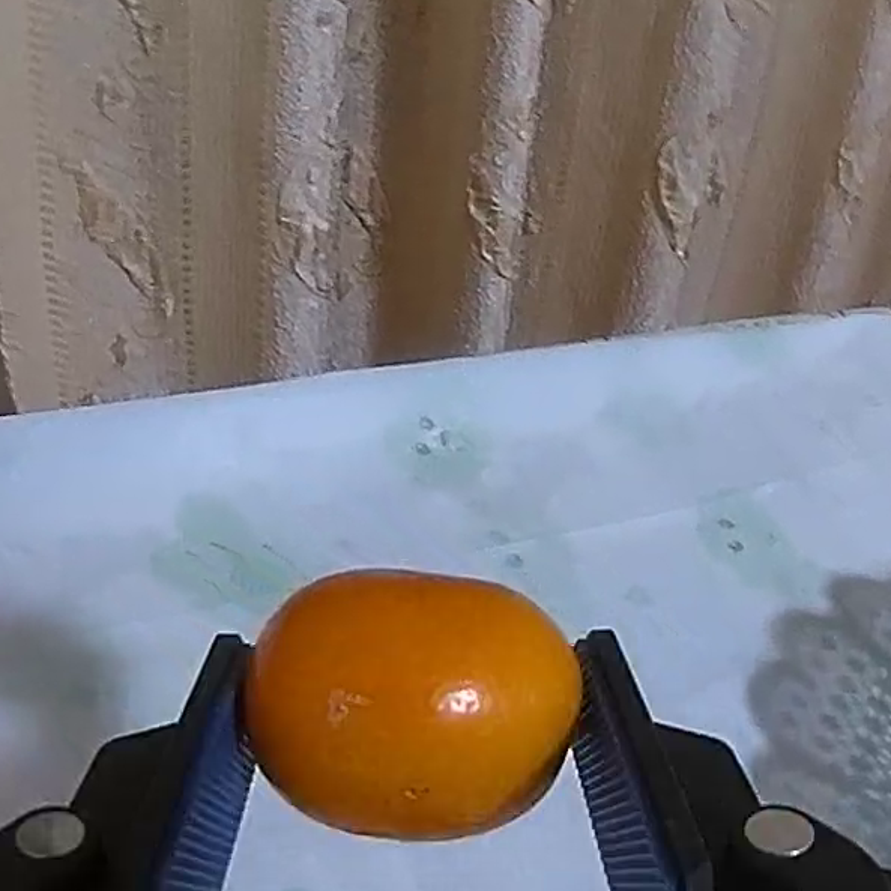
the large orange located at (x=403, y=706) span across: 3.7 centimeters
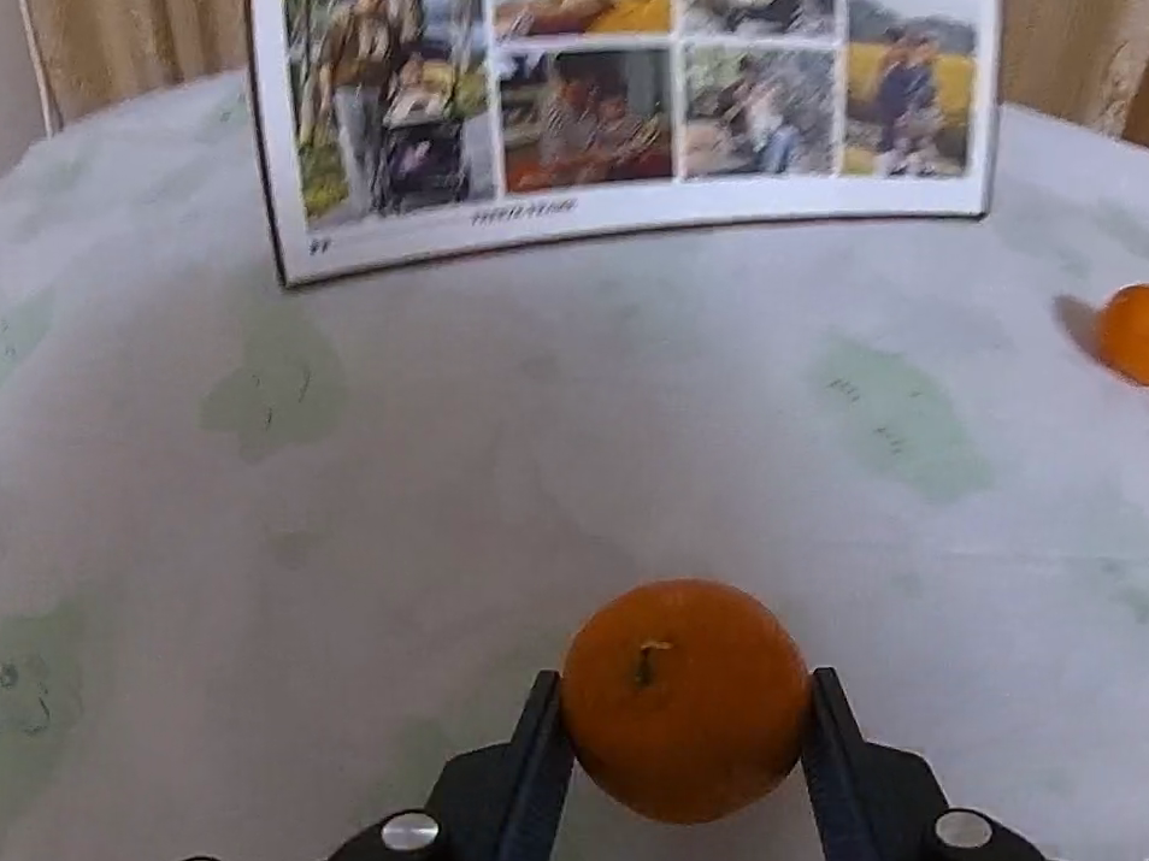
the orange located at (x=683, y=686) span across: 3.5 centimeters
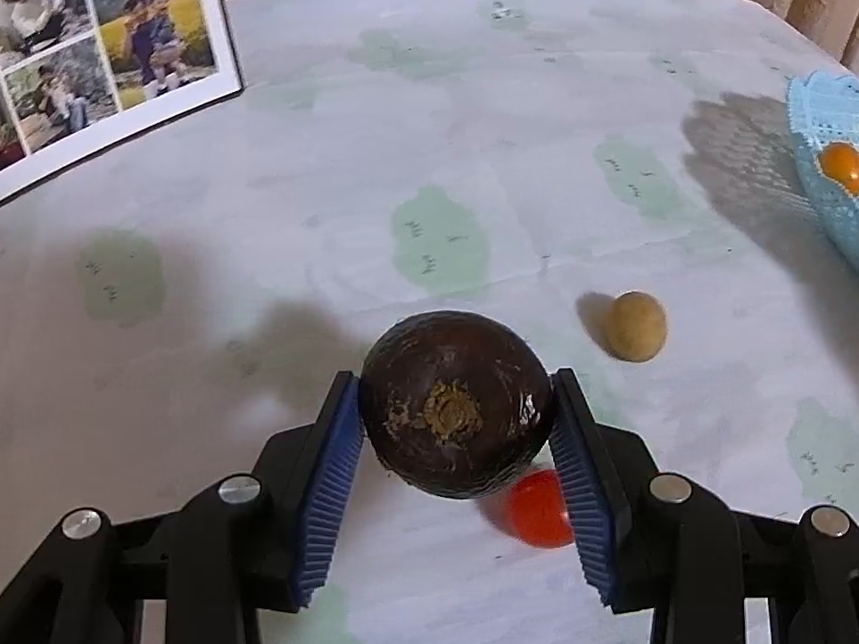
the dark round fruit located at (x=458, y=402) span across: 4.1 centimeters
